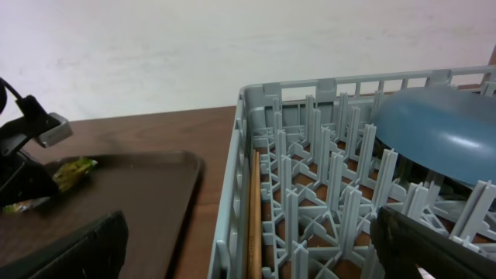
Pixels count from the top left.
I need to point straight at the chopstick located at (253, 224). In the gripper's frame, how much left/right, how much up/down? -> Shift 0.8 cm right and 12.4 cm down.
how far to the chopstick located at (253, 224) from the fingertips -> That's about 18.3 cm.
